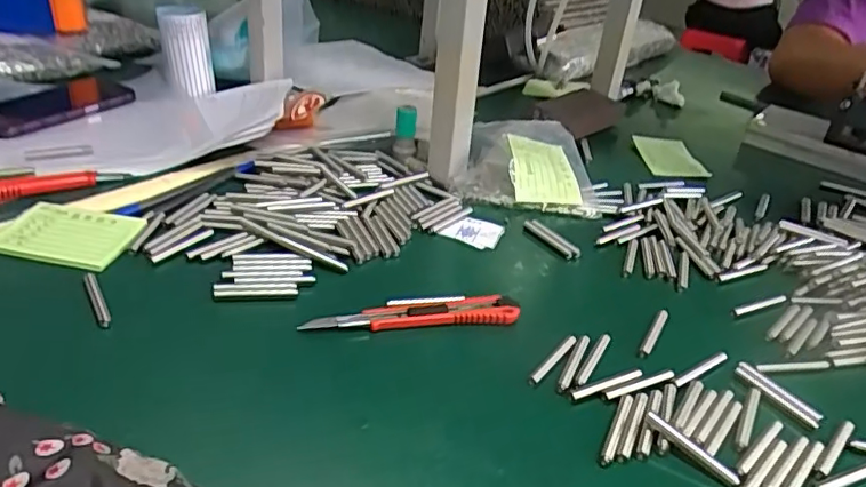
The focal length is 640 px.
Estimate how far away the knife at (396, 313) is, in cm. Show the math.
Edges: (297, 326), (519, 316)
Actual size across the line of sight ~ 15.8 cm
Size in pixels = sqrt((519 - 297)**2 + (326 - 316)**2) = 222 px
Depth = focal length * actual size / size in pixels = 640 * 15.8 / 222 = 45.5 cm
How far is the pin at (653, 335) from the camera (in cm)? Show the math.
Edges: (665, 309), (642, 356)
Actual size across the line of sight ~ 3.8 cm
Size in pixels = sqrt((665 - 642)**2 + (356 - 309)**2) = 52 px
Depth = focal length * actual size / size in pixels = 640 * 3.8 / 52 = 46.8 cm
